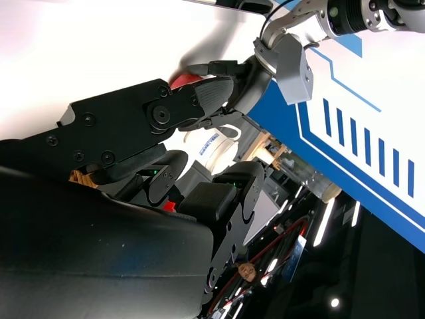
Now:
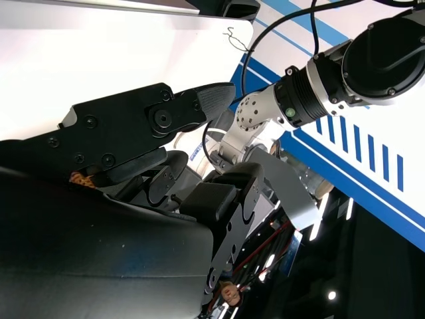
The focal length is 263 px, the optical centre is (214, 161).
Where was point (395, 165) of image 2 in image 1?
[406, 171]
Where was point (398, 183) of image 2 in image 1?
[409, 188]
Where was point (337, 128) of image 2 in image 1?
[347, 131]
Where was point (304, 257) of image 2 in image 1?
[307, 263]
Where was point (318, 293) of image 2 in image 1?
[320, 300]
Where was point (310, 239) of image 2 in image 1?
[314, 245]
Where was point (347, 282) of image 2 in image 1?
[351, 290]
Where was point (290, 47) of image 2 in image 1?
hidden
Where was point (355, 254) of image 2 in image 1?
[360, 261]
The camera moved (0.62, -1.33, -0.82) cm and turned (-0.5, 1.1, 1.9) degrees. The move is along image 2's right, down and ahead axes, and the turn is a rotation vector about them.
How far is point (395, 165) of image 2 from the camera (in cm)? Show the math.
Match in image 1: (406, 171)
Lens distortion: small
Corrected for the turn = (406, 171) rotated by (0.5, -1.1, -1.9) degrees = (399, 162)
Disparity in x = 399 - 395 = 4 px, too small to triangulate
Depth by eye ≈ 101.9 cm
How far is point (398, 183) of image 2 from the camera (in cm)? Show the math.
Match in image 1: (409, 188)
Lens distortion: small
Corrected for the turn = (409, 188) rotated by (0.5, -1.1, -1.9) degrees = (402, 179)
Disparity in x = 402 - 398 = 4 px, too small to triangulate
Depth by eye ≈ 104.1 cm
